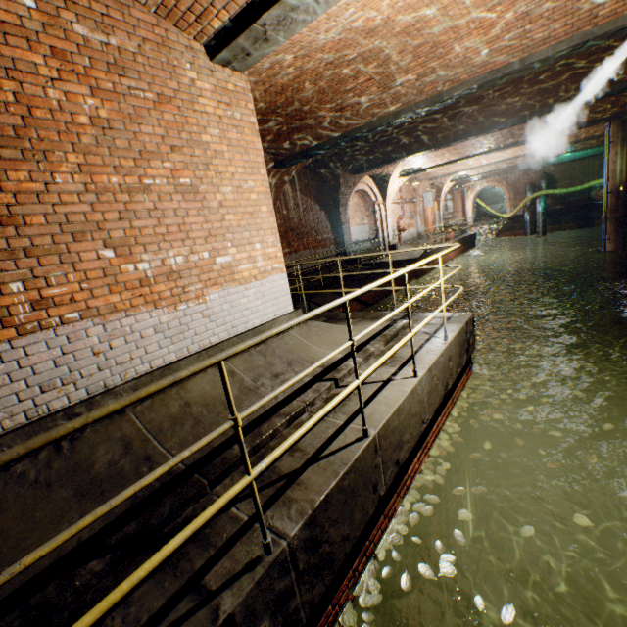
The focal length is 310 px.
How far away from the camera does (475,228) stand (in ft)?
109

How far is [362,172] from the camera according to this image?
13992mm

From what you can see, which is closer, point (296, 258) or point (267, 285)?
point (267, 285)

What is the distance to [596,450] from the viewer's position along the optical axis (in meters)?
8.76

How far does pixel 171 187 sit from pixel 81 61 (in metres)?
1.30

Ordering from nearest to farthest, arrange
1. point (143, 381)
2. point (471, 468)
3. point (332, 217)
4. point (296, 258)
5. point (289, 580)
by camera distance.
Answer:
point (289, 580) → point (143, 381) → point (471, 468) → point (296, 258) → point (332, 217)

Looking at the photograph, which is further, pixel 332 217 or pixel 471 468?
pixel 332 217

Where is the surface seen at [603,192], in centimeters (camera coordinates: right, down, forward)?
(1421, -592, 1534)

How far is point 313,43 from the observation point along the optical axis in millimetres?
4703

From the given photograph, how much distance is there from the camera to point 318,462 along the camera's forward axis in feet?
8.68

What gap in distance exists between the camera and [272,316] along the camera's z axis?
16.5ft

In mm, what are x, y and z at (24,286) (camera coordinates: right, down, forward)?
(-2524, -236, 2742)

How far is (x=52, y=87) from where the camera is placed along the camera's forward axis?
2877 mm

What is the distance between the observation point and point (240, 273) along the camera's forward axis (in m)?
4.54

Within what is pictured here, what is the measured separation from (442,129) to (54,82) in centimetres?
1107

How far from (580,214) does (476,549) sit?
31211mm

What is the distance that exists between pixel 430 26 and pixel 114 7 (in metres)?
4.57

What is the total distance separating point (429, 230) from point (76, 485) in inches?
1034

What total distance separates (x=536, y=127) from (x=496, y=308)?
12774mm

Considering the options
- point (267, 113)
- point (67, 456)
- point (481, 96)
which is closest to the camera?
point (67, 456)

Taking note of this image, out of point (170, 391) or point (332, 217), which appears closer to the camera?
point (170, 391)

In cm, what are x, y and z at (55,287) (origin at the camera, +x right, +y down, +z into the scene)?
(-239, -24, 290)

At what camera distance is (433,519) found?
4.39 metres
